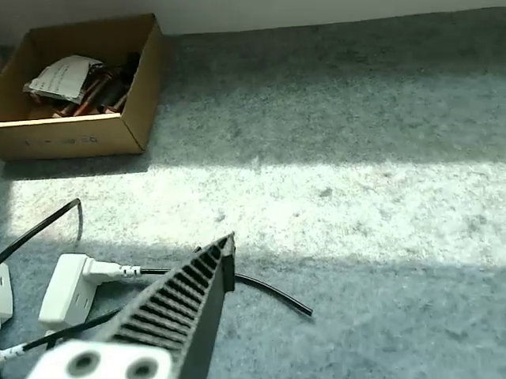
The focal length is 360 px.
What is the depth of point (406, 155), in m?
0.29
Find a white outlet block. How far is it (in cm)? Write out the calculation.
Pixel: (59, 293)
Opposite edges: (48, 286), (91, 300)
Apparent size = √((91 - 48)² + (300 - 286)²) = 45 px
True size ≈ 3.0 cm
Distance from the camera = focal length × true size / apparent size = 360 × 3.0 / 45 = 24.0 cm
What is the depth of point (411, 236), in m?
0.25
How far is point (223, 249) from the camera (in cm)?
12.4
